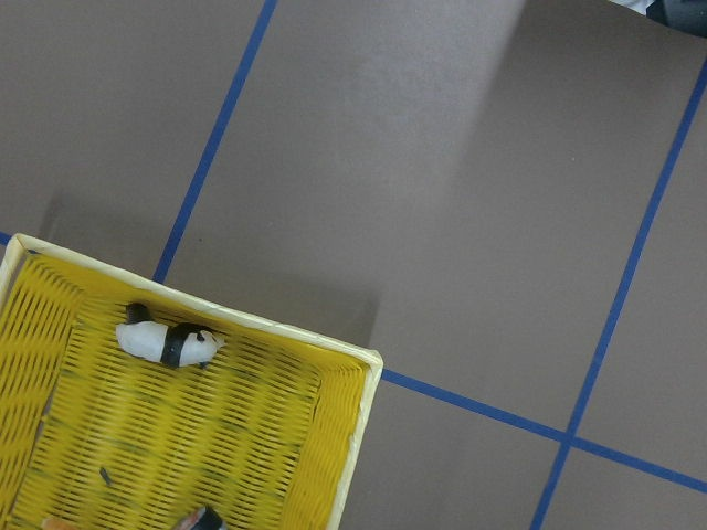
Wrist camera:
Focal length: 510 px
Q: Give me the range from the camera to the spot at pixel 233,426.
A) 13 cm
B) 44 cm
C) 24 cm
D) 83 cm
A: B)
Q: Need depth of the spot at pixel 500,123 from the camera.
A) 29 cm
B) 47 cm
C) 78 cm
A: B)
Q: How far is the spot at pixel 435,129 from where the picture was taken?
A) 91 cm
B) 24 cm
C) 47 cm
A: C)
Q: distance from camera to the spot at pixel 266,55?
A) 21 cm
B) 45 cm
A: B)
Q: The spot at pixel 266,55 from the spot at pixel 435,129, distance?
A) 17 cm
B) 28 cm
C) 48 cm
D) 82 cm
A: A)
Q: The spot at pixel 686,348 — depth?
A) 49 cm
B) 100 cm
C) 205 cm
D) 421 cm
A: A)
